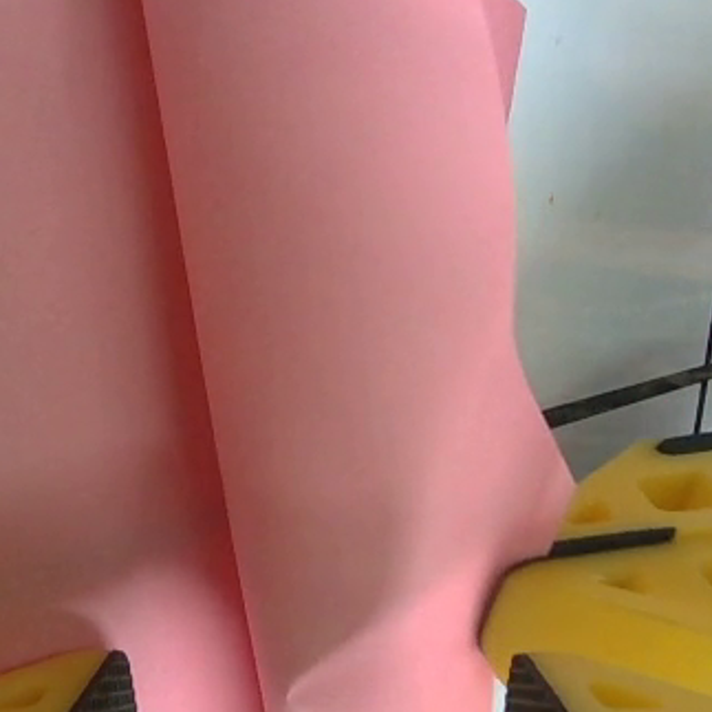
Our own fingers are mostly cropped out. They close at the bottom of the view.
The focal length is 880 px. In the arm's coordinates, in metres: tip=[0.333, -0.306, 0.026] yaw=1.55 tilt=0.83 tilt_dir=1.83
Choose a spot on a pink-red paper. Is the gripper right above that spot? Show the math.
Pink-red paper: at (106, 333)
Spot straight below the gripper: (265, 659)
Error right in the image ~ -0.014 m
Error up in the image ~ 0.039 m
Image right, in the arm's axes = (cos(yaw), sin(yaw)) = (cos(1.55), sin(1.55)) = (0.021, 1.000)
Image up, in the arm's axes = (-sin(yaw), cos(yaw)) = (-1.000, 0.021)
Move = error right * image right + error up * image up = -0.014 * (0.021, 1.000) + 0.039 * (-1.000, 0.021) = (-0.039, -0.013) m
Goal = tip + move = (0.333, -0.306) + (-0.039, -0.013) = (0.294, -0.319) m
Distance to move = sqrt((-0.039)**2 + (-0.013)**2) = 0.041 m
Lined up (within 0.02 m)? 0.041 >= 0.02, so no
